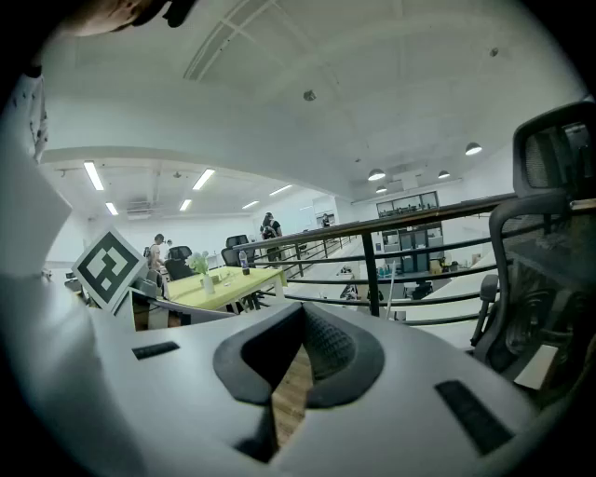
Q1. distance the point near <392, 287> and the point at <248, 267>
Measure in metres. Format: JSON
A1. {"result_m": 1.14}

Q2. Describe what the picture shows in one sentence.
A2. A fisheye view past a gripper shows a bright indoor space with a dark railing, a mesh-backed chair, a table with a yellow-green top and a few people in the background.

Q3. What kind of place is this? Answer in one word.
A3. Office

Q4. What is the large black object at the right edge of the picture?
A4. It is a black office chair with a mesh back.

